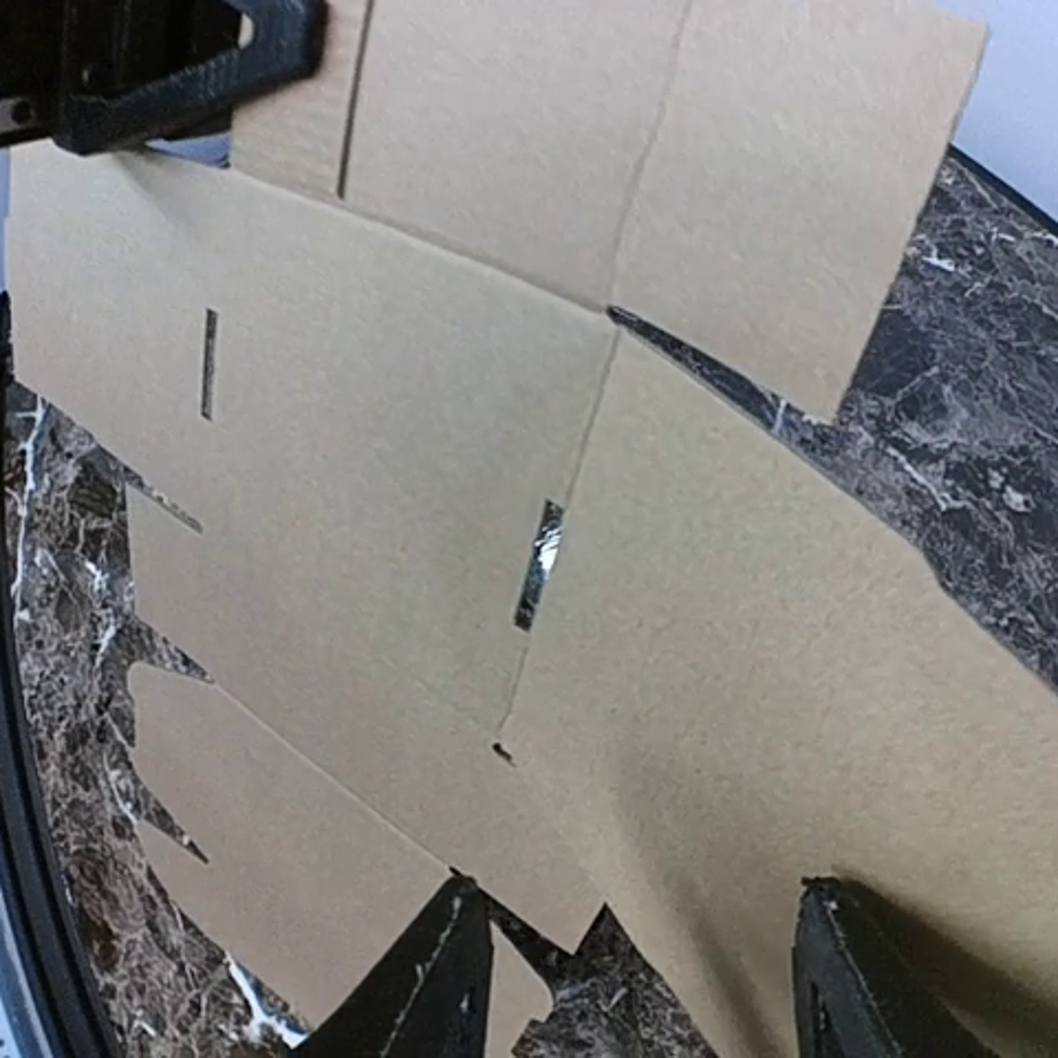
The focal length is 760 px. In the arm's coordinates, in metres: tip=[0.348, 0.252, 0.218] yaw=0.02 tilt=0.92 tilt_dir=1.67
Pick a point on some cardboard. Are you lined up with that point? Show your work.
Cardboard: at (759, 699)
Spot straight below the gripper: (668, 905)
Offset right in the picture ≈ 0.017 m
Offset up in the picture ≈ 0.032 m
Picture right, in the arm's axes = (cos(yaw), sin(yaw)) = (cos(0.02), sin(0.02)) = (1.000, 0.020)
Picture up, in the arm's axes = (-sin(yaw), cos(yaw)) = (-0.020, 1.000)
Move = offset right * picture right + offset up * picture up = 0.017 * (1.000, 0.020) + 0.032 * (-0.020, 1.000) = (0.016, 0.032) m
New position = tip + move = (0.348, 0.252) + (0.016, 0.032) = (0.364, 0.284) m
Length of the move = sqrt(0.016^2 + 0.032^2) = 0.036 m
Lined up (within 0.02 m)? 0.036 >= 0.02, so no
